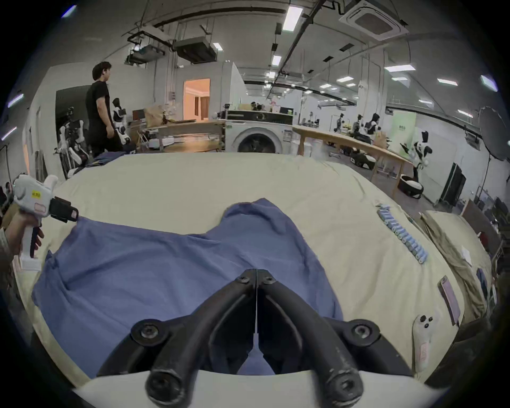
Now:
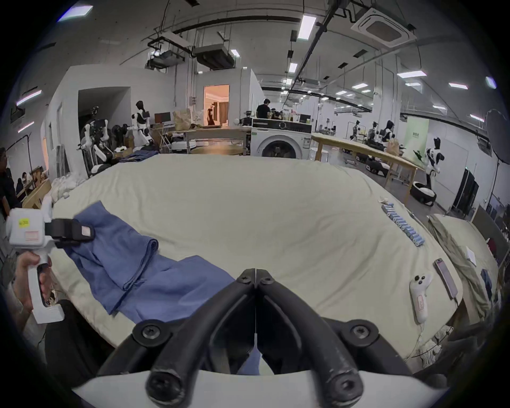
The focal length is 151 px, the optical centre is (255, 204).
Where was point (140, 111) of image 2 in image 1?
[116, 109]
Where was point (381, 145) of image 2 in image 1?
[367, 138]
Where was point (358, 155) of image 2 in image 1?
[342, 148]
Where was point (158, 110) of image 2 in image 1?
[136, 107]
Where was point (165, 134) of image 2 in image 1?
[142, 131]
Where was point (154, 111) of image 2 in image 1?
[132, 108]
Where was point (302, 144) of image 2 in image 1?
[282, 137]
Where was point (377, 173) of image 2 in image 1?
[362, 166]
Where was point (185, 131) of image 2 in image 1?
[158, 127]
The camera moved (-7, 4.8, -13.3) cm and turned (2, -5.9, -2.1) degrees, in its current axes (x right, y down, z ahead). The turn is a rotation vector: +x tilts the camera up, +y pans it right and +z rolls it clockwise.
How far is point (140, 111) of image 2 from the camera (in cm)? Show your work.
Match in image 1: (116, 109)
Lens distortion: too large to triangulate
Estimated depth ≈ 249.2 cm
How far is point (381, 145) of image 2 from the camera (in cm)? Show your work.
Match in image 1: (367, 138)
Lens distortion: too large to triangulate
Estimated depth ≈ 155.5 cm
